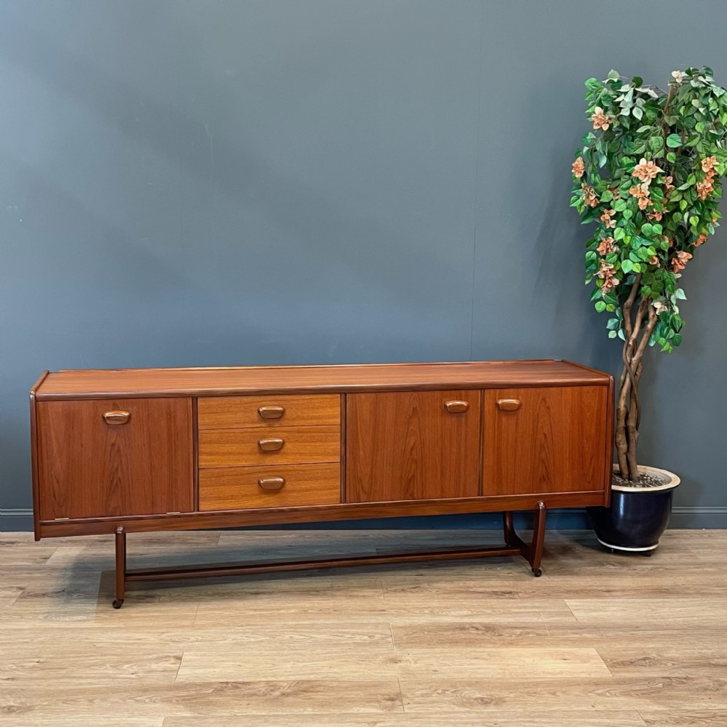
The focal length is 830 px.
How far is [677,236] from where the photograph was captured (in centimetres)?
303

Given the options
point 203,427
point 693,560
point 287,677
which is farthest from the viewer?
point 693,560

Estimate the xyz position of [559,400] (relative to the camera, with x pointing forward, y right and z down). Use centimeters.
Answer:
(286, 67, 13)

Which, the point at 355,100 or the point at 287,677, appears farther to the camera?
the point at 355,100

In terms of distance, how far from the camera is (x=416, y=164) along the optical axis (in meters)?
3.23

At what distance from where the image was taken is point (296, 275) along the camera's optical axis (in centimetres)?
323

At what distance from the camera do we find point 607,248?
3.00 meters

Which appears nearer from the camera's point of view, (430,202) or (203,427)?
(203,427)

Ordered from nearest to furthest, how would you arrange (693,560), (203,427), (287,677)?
(287,677) < (203,427) < (693,560)

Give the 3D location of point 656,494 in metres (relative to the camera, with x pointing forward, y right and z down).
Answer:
(3.06, 1.08, 0.48)

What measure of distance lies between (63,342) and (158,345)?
0.36 metres

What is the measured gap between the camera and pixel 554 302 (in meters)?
3.35

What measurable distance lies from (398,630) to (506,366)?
1.10m

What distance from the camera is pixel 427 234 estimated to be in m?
3.27

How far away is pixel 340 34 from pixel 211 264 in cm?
99

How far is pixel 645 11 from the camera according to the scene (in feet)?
10.6

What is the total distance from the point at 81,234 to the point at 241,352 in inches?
29.3

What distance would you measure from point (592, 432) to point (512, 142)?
3.88ft

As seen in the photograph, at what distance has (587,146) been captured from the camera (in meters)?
3.03

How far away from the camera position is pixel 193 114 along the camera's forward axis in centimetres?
311

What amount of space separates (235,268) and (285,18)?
0.95 m

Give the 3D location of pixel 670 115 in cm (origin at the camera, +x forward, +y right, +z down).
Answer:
(287, 106, -86)
